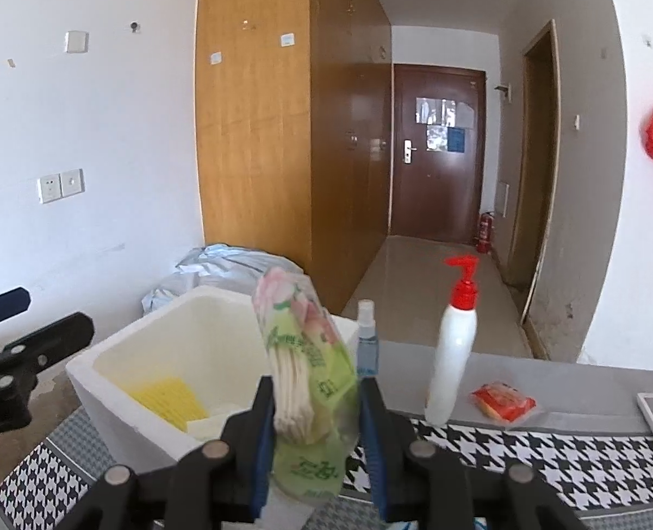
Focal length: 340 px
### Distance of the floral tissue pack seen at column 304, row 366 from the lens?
~100 millimeters

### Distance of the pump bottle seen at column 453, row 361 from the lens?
~315 millimeters

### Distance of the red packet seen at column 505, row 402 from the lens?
~344 millimeters

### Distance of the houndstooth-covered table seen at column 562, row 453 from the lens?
~274 millimeters

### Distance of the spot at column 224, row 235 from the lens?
~1602 millimeters

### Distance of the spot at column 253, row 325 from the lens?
~298 millimeters

